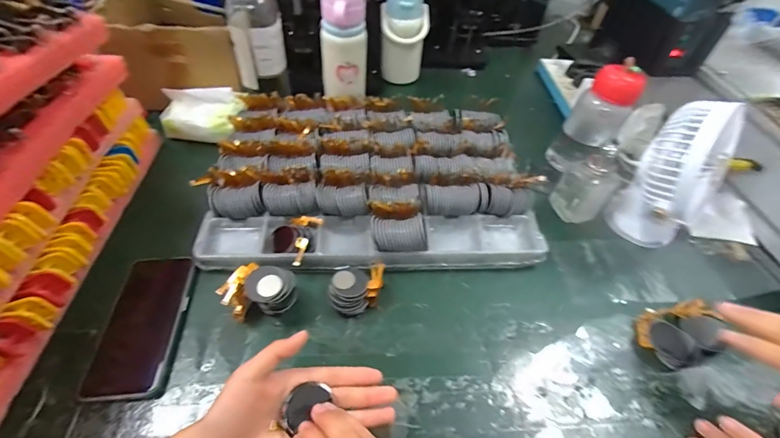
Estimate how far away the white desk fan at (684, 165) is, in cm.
45.8
